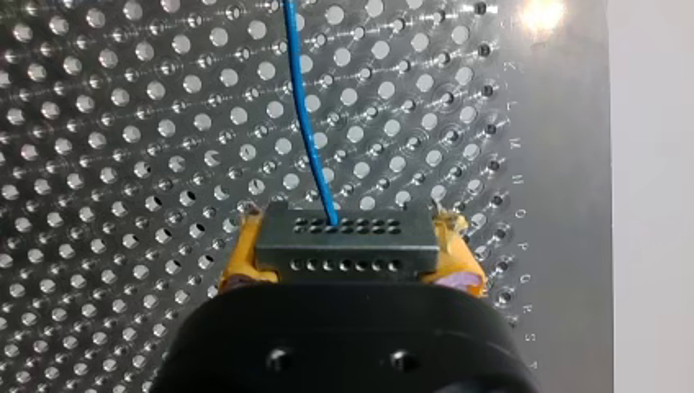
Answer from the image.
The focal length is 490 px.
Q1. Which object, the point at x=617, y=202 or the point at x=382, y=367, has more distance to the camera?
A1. The point at x=617, y=202.

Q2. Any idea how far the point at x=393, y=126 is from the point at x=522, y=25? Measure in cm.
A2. About 8.1 centimetres.

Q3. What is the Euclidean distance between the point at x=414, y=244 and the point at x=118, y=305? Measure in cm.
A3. About 25.2 centimetres.

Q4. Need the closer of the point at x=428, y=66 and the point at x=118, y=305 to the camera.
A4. The point at x=428, y=66.

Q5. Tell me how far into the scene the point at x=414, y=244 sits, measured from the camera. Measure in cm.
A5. About 11.6 centimetres.

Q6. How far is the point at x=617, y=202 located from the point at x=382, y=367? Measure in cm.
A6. About 25.1 centimetres.

